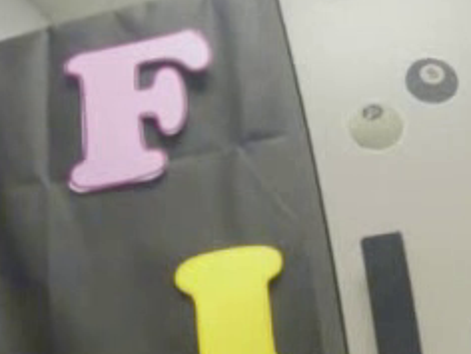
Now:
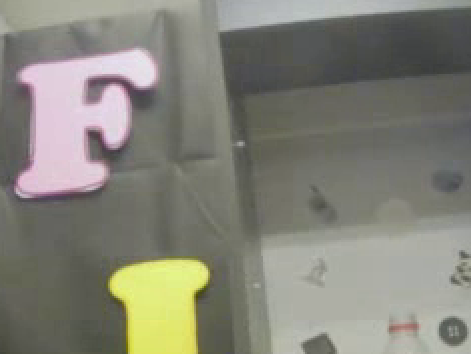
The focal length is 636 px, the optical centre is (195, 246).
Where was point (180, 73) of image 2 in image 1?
[235, 51]
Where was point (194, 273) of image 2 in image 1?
[266, 259]
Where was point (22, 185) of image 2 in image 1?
[77, 179]
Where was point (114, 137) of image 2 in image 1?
[171, 122]
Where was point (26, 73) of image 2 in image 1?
[73, 63]
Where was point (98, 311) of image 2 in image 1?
[166, 306]
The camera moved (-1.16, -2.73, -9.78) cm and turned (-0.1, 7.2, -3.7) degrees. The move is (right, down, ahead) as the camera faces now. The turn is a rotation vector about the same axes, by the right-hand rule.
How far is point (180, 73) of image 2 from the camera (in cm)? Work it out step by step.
Match in image 1: (235, 51)
Lens distortion: too large to triangulate
Depth: about 124.4 cm
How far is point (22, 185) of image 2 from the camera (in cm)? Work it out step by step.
Match in image 1: (77, 179)
Lens distortion: too large to triangulate
Depth: about 118.5 cm
